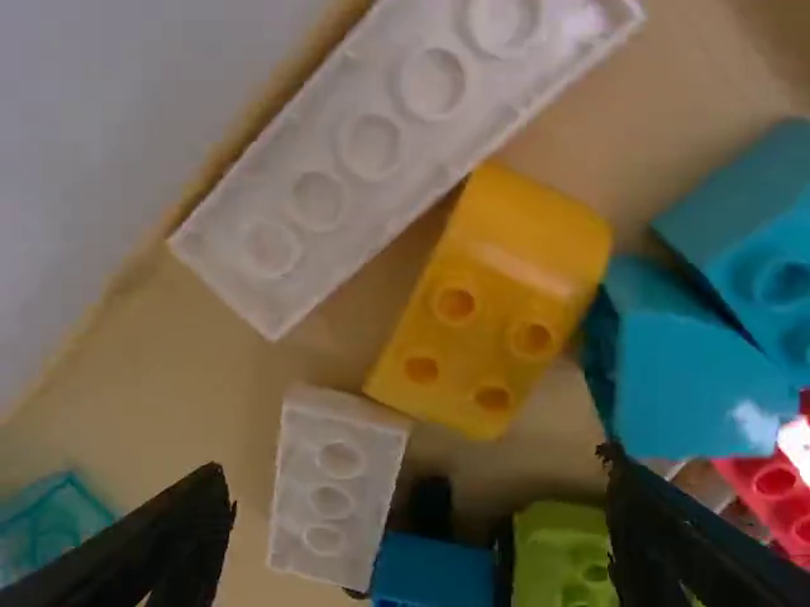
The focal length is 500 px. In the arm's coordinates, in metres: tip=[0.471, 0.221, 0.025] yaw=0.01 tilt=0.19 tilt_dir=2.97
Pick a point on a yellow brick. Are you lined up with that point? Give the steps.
Yellow brick: at (504, 291)
Where the gripper would land: (434, 424)
Offset right in the picture: about 0.013 m
Offset up in the picture: about 0.034 m
Picture right, in the arm's axes = (cos(yaw), sin(yaw)) = (cos(0.01), sin(0.01)) = (1.000, 0.010)
Picture up, in the arm's axes = (-sin(yaw), cos(yaw)) = (-0.010, 1.000)
Move = offset right * picture right + offset up * picture up = 0.013 * (1.000, 0.010) + 0.034 * (-0.010, 1.000) = (0.013, 0.034) m
Goal = tip + move = (0.471, 0.221) + (0.013, 0.034) = (0.484, 0.255) m
Length of the move = sqrt(0.013^2 + 0.034^2) = 0.036 m
Lined up (within 0.02 m)? 0.036 >= 0.02, so no
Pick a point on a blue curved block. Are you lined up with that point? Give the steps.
Blue curved block: at (681, 388)
Where the gripper would land: (434, 424)
Offset right in the picture: about 0.046 m
Offset up in the picture: about 0.021 m
Picture right, in the arm's axes = (cos(yaw), sin(yaw)) = (cos(0.01), sin(0.01)) = (1.000, 0.010)
Picture up, in the arm's axes = (-sin(yaw), cos(yaw)) = (-0.010, 1.000)
Move = offset right * picture right + offset up * picture up = 0.046 * (1.000, 0.010) + 0.021 * (-0.010, 1.000) = (0.046, 0.021) m
Goal = tip + move = (0.471, 0.221) + (0.046, 0.021) = (0.517, 0.242) m
Length of the move = sqrt(0.046^2 + 0.021^2) = 0.051 m
Lined up (within 0.02 m)? 0.051 >= 0.02, so no
